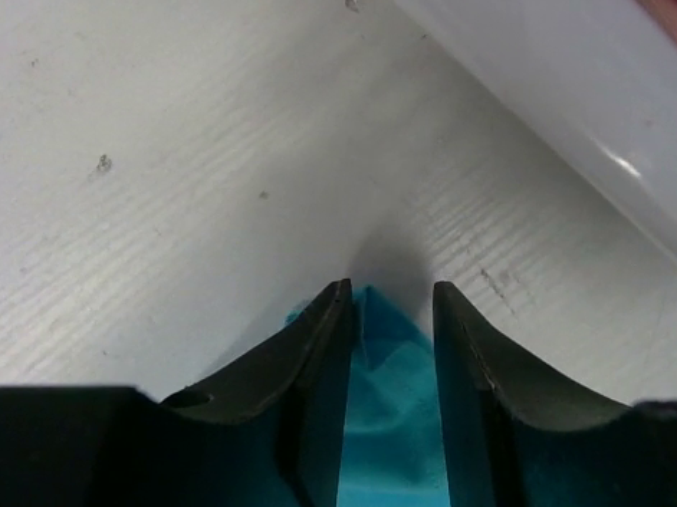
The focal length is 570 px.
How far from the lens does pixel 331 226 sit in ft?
0.51

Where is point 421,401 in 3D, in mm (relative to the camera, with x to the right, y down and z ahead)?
(23, 41, 158)

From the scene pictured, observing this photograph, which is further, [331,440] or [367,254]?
[367,254]

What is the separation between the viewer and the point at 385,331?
154mm

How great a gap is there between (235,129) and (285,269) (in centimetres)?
3.9

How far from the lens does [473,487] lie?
7.9cm

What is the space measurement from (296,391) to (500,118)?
0.330 ft

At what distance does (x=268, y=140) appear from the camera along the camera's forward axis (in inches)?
5.88

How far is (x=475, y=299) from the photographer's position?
16.1 cm

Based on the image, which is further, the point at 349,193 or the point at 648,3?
the point at 349,193

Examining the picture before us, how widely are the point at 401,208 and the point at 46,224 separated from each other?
9.3 centimetres

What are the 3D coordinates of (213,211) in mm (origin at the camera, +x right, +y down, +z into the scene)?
(-33, -11, 154)

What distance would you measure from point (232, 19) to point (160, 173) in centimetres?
4.3

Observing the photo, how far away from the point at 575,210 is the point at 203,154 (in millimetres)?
104

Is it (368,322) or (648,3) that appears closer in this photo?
(648,3)

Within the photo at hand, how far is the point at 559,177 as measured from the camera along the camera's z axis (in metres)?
0.15

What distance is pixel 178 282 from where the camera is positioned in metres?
0.16

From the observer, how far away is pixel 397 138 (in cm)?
15.0

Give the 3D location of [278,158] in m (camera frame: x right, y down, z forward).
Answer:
(-0.016, -0.025, 0.151)

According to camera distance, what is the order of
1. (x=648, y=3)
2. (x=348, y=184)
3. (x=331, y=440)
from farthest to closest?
(x=348, y=184) → (x=331, y=440) → (x=648, y=3)

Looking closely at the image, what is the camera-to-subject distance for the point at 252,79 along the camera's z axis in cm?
14.6

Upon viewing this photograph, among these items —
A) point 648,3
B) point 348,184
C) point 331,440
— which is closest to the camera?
point 648,3
